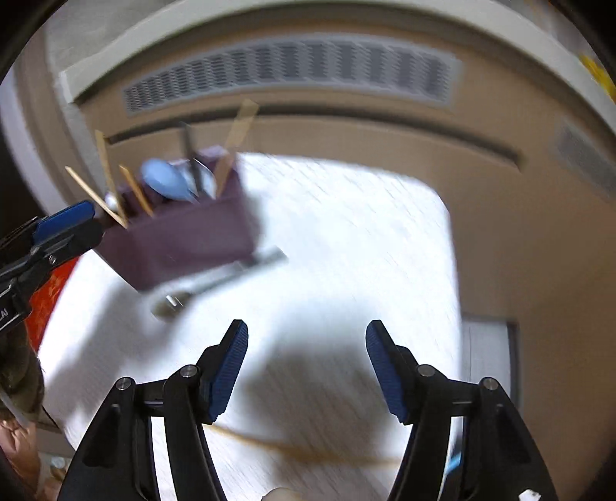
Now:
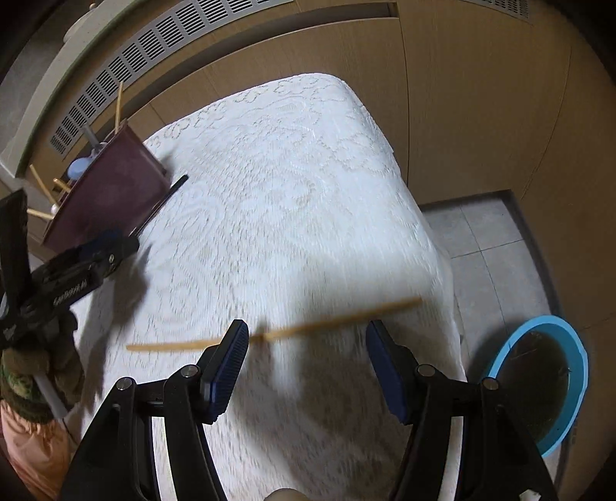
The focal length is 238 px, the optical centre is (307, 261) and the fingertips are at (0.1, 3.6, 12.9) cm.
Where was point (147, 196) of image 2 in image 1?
[229, 250]
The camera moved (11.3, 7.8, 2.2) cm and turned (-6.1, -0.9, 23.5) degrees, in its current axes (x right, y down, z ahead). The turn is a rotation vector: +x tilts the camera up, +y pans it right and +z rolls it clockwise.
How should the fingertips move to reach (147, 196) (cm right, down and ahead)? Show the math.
In image 1: (229, 250)
Lens distortion: too large to triangulate
Depth ≈ 23.1 cm
Right of the camera ≈ -19.3 cm
Down from the camera ≈ -7.8 cm
From the fingertips = (right, down, depth) - fingertips = (-19.3, -7.8, 23.1) - (0.1, 3.6, 12.9) = (-19.4, -11.4, 10.2) cm
Between the fingers? no
